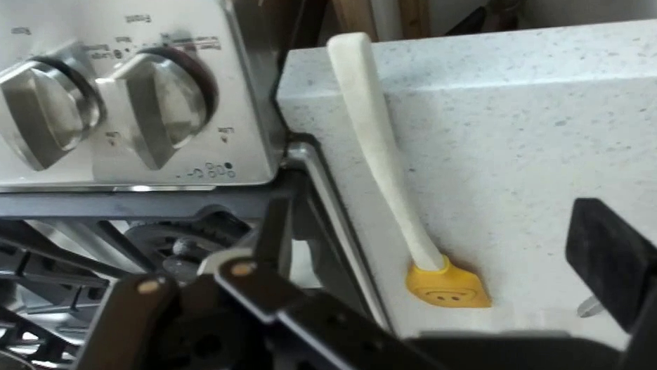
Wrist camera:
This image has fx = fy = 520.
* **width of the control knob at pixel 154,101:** 49 mm.
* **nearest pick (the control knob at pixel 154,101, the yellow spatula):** The control knob.
